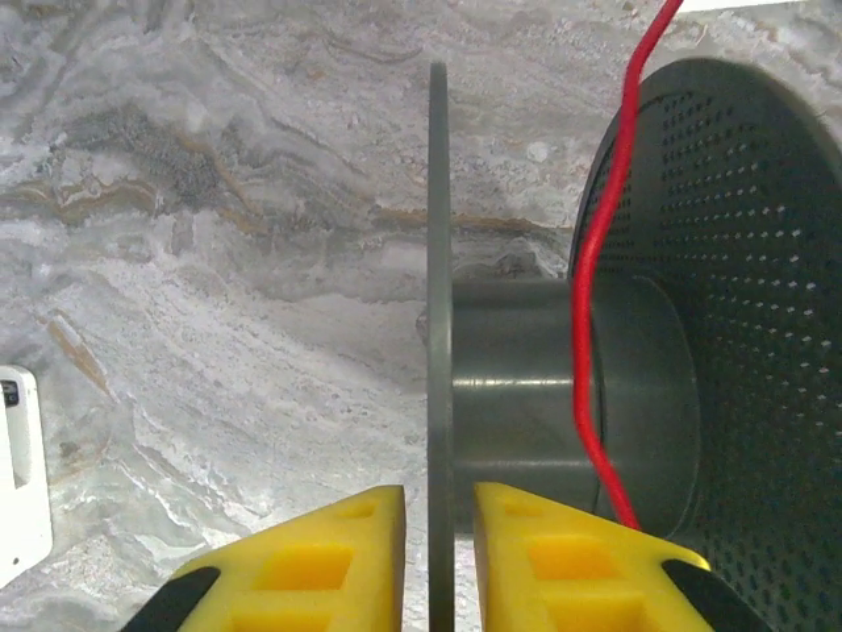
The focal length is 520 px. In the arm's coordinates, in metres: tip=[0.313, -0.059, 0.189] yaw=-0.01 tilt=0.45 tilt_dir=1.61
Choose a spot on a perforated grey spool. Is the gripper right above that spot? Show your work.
Perforated grey spool: at (729, 213)
Going straight down, the gripper lands at: (434, 511)
Error right in the image ~ 0.066 m
Error up in the image ~ 0.058 m
Image right, in the arm's axes = (cos(yaw), sin(yaw)) = (cos(-0.01), sin(-0.01)) = (1.000, -0.010)
Image up, in the arm's axes = (-sin(yaw), cos(yaw)) = (0.010, 1.000)
Move = error right * image right + error up * image up = 0.066 * (1.000, -0.010) + 0.058 * (0.010, 1.000) = (0.067, 0.057) m
Target = tip + move = (0.313, -0.059) + (0.067, 0.057) = (0.380, -0.002) m
Distance to move = sqrt(0.067**2 + 0.057**2) = 0.088 m
Lined up (within 0.02 m)? 0.088 >= 0.02, so no
